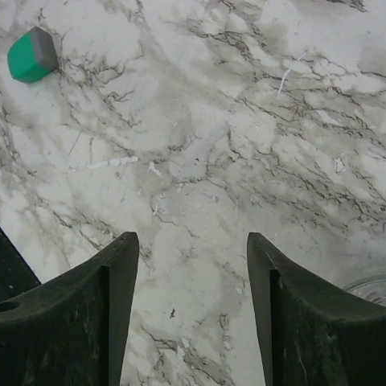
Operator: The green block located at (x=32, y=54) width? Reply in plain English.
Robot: Just about 2.2 inches.
